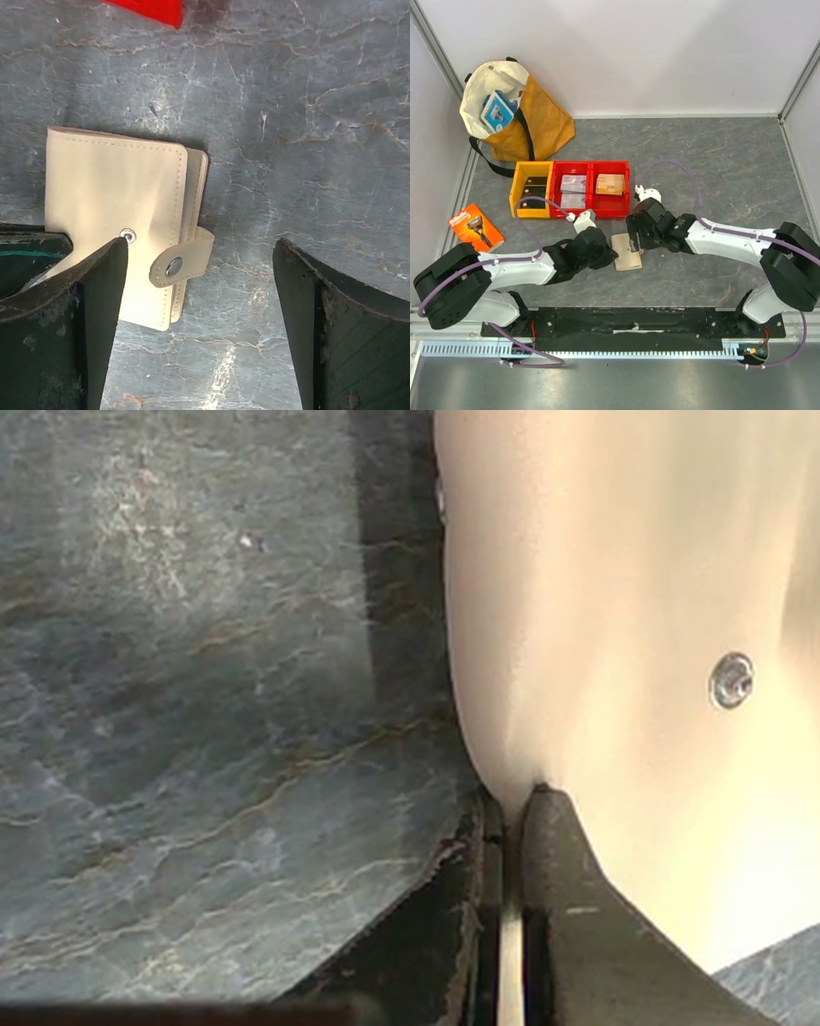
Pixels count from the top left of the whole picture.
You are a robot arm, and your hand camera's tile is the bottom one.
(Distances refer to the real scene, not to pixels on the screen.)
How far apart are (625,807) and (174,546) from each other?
72 mm

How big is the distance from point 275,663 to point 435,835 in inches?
1.50

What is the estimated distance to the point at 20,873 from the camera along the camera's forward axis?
0.133 meters

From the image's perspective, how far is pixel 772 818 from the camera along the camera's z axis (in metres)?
0.169

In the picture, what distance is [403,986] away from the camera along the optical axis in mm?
85

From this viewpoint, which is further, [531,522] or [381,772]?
[381,772]

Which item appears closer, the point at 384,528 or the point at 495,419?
the point at 495,419

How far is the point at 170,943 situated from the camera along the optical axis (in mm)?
145

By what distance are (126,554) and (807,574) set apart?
0.098m

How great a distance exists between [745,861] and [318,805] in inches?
2.79

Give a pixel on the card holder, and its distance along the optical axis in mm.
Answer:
(649, 604), 142 mm

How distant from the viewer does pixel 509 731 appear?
13.7 cm

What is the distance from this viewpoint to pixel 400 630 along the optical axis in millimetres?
148

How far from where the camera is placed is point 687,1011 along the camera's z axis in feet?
0.254

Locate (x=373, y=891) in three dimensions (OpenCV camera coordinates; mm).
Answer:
(-5, 25, 158)

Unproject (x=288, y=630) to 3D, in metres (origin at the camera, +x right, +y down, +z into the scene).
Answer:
(-0.015, -0.011, 0.140)

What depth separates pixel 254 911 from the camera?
0.490ft
